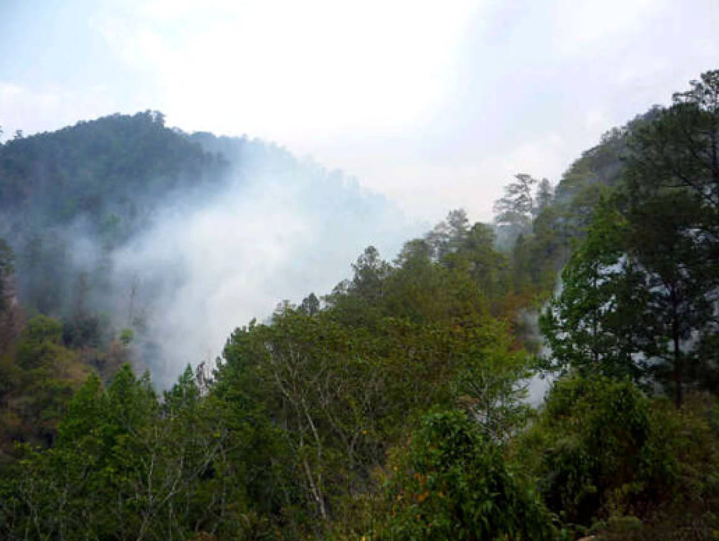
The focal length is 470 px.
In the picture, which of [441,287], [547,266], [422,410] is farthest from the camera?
[547,266]

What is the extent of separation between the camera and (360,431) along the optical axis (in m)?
14.1

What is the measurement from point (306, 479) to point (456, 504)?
11380 millimetres

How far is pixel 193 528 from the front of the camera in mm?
18289

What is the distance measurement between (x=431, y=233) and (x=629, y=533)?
41734 mm

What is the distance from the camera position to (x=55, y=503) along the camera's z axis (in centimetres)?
1465

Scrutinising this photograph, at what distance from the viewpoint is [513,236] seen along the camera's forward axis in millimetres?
54140

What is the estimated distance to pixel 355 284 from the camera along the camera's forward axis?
25.3 m

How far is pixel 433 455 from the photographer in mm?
4473

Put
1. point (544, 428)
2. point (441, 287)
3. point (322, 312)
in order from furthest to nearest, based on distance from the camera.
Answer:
1. point (441, 287)
2. point (322, 312)
3. point (544, 428)

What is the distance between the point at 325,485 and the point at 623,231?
11.1 meters

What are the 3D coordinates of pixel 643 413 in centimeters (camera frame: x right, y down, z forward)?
(433, 218, 720)

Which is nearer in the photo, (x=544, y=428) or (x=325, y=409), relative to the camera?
(x=544, y=428)

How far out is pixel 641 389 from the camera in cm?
1177

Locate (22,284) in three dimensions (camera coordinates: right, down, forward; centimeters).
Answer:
(-5233, 213, 7273)

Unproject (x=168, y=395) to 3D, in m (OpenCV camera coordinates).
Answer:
(-8.21, 5.37, 20.14)

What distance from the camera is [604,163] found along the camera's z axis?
5071cm

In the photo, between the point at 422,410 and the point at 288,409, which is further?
the point at 288,409

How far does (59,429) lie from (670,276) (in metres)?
28.2

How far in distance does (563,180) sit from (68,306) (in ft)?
234

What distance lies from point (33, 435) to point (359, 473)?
33.4m

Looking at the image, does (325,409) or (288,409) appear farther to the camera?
(288,409)

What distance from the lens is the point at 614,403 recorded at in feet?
23.8
